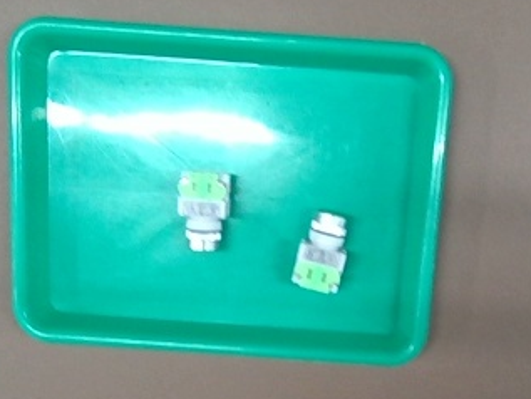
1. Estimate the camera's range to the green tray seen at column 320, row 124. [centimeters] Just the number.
52
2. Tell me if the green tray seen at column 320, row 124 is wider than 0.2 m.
yes
